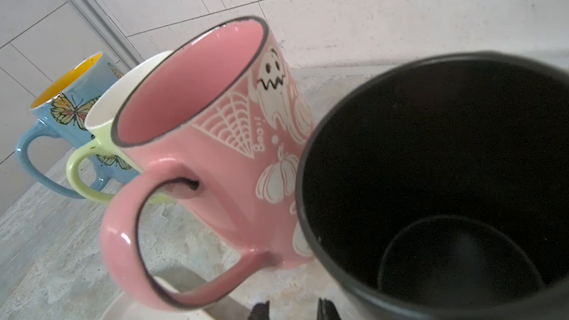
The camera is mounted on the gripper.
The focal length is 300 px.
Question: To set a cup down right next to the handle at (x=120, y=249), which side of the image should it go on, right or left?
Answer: left

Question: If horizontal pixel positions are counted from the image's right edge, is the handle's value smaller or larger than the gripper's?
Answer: larger

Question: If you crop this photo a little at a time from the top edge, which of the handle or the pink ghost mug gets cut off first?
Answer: the pink ghost mug

